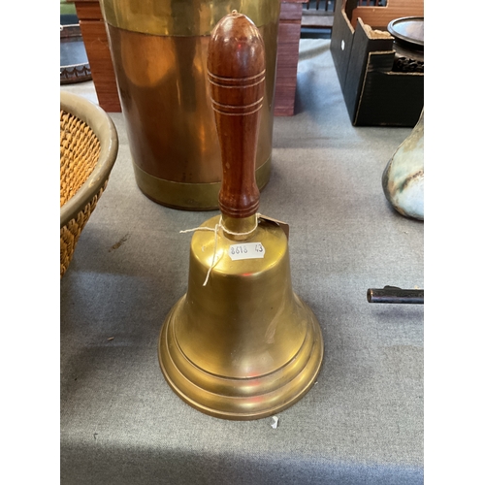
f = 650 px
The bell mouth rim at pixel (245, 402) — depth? 49.1 centimeters
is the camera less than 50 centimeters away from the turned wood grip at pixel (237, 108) Yes
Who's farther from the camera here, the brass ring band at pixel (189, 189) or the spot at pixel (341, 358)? The brass ring band at pixel (189, 189)
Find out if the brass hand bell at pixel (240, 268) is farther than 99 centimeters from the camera No
